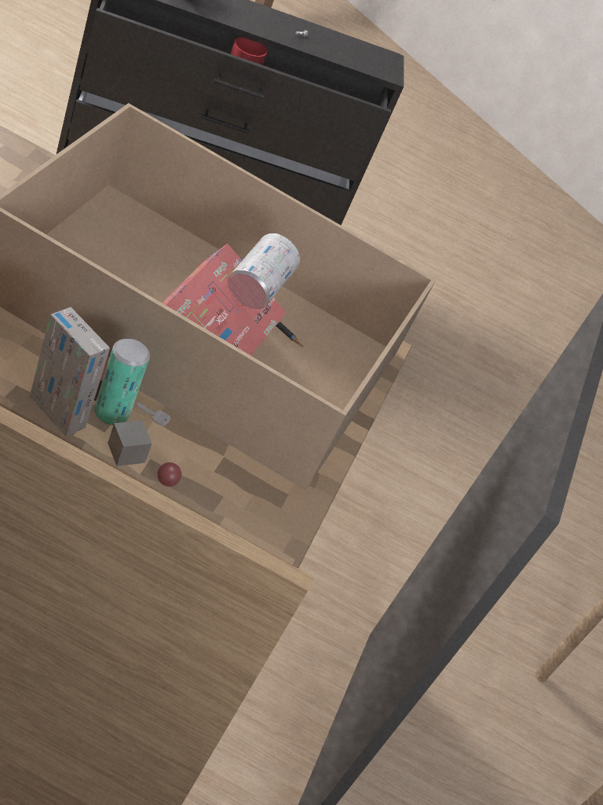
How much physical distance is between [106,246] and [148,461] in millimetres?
463

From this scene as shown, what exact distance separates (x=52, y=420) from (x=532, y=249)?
2.534 meters

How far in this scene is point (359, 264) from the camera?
6.464 feet

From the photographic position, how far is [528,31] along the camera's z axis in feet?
13.574

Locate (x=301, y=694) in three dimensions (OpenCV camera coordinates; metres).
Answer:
(0.001, 0.603, 2.427)

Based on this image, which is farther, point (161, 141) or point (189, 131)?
point (189, 131)

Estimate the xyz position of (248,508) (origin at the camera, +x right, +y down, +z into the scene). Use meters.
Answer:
(-0.076, 0.152, 1.694)

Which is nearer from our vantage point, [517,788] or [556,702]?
[517,788]

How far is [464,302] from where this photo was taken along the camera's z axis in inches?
140.07

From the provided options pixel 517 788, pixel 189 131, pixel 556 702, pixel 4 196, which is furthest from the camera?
pixel 189 131

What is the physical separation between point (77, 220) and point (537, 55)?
2.627 m

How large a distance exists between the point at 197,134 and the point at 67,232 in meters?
1.233

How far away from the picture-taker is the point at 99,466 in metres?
1.228

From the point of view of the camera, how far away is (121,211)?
2.055 metres

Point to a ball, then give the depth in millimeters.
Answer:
[169,474], 1648 millimeters

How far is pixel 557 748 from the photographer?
2548 millimetres

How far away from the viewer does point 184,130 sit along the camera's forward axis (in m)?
3.113

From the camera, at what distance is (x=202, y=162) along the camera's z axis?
1985 mm
